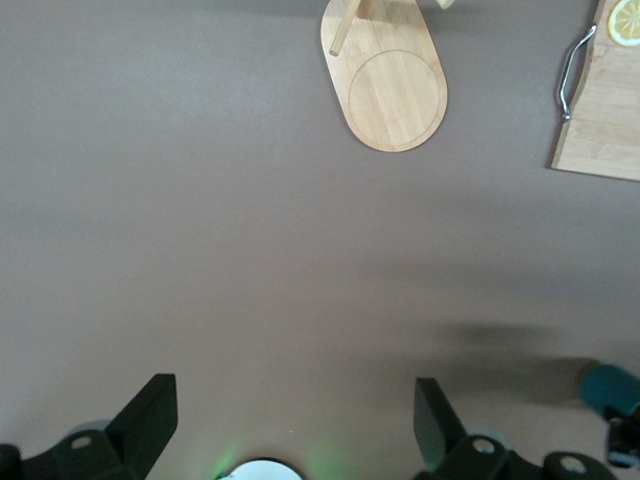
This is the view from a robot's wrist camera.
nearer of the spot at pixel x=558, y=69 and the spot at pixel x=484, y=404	the spot at pixel x=558, y=69
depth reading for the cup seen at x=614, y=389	0.556 m
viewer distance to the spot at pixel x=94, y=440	0.107 m
